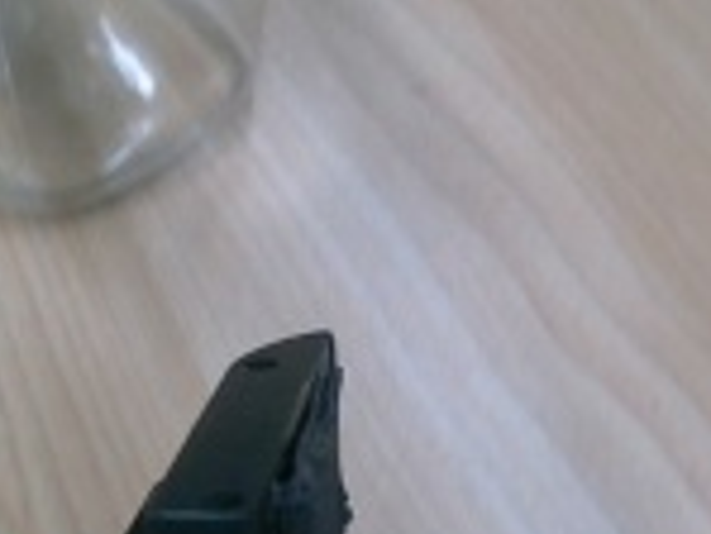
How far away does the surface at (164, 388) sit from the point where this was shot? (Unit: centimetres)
roughly 19.6 centimetres
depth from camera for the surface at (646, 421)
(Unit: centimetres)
roughly 20.8 centimetres
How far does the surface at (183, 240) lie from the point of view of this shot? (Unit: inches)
roughly 8.4 inches
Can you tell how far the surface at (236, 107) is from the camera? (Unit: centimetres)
roughly 23.5 centimetres
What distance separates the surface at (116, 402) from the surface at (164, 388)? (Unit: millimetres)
roughly 9 millimetres
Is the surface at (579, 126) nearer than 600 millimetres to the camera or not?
yep
